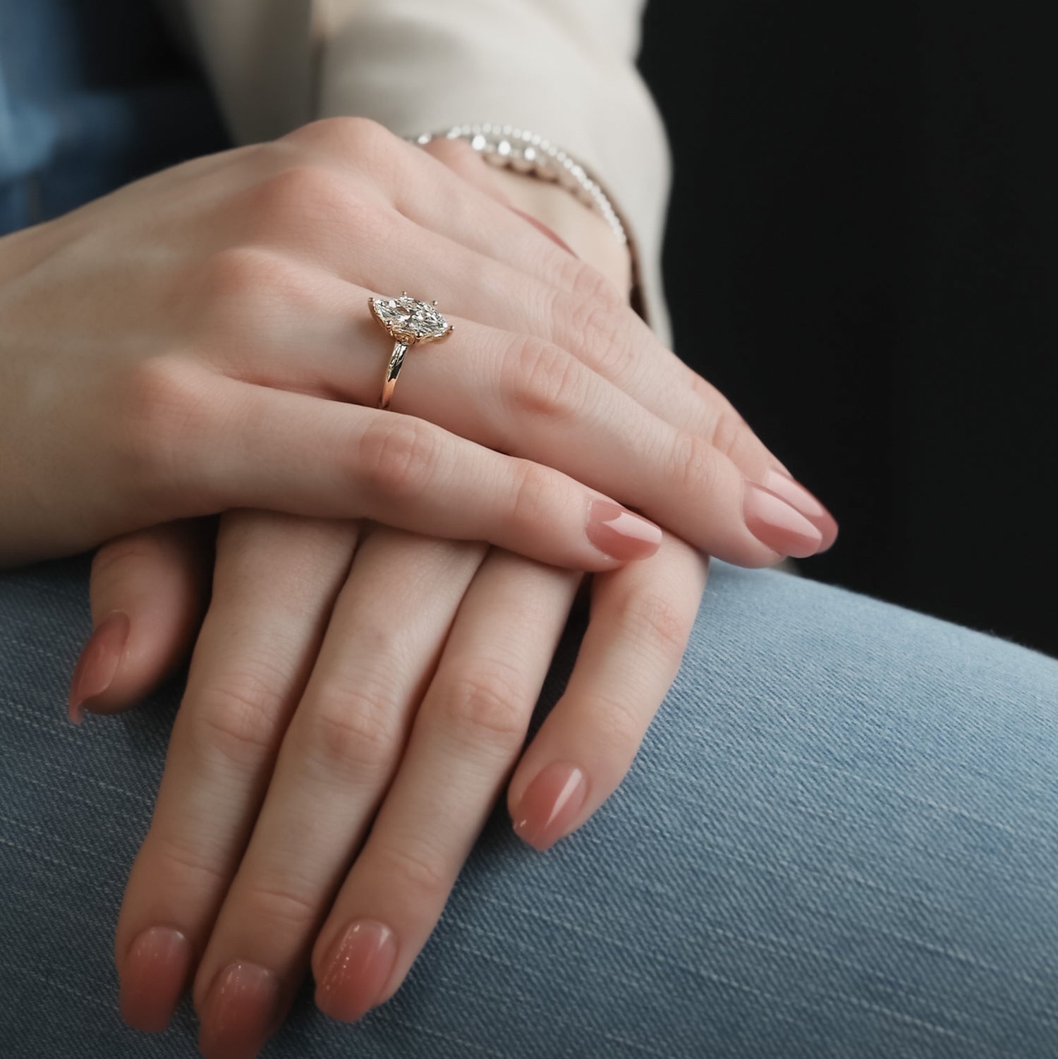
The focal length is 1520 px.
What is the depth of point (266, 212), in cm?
20.6
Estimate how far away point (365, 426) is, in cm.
18.3
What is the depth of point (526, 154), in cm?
27.7
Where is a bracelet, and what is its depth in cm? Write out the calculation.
Location: (535, 163)
Edge pixels: (405, 137), (624, 226)
Span in pixels = √((624 − 405)² + (226 − 137)²) = 236 px
Physical span ≈ 4.3 cm
Distance = focal length × physical span / span in pixels = 1520 × 4.3 / 236 = 27.7 cm
